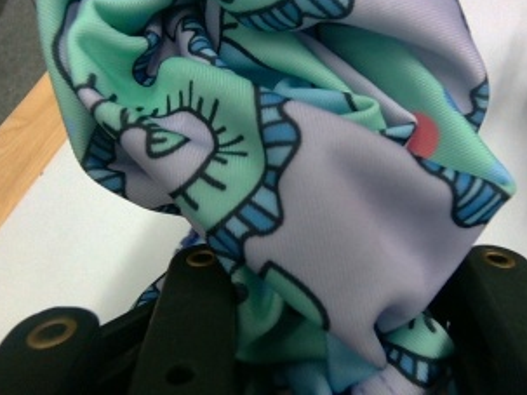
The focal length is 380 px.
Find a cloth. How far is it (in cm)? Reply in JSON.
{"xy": [272, 100], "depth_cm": 6.0}
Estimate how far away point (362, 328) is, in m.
0.064
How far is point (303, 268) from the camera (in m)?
0.063
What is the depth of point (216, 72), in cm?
6.4
